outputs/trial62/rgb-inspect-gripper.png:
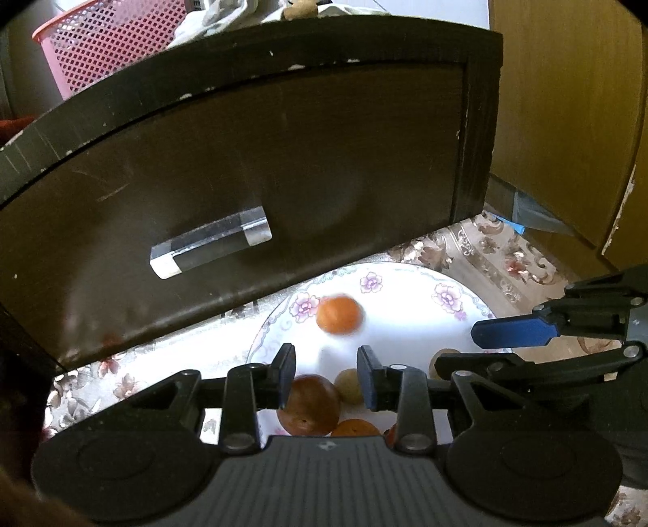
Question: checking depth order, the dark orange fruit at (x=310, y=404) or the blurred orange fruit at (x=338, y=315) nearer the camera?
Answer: The dark orange fruit

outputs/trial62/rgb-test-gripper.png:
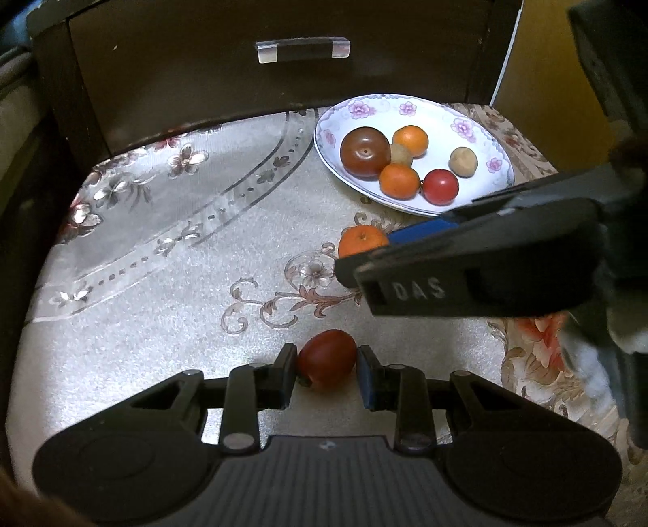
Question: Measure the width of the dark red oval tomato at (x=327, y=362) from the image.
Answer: Approx. 2.8 centimeters

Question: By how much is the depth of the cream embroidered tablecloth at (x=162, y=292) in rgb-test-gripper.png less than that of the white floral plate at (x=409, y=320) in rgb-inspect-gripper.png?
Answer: 4.1 centimeters

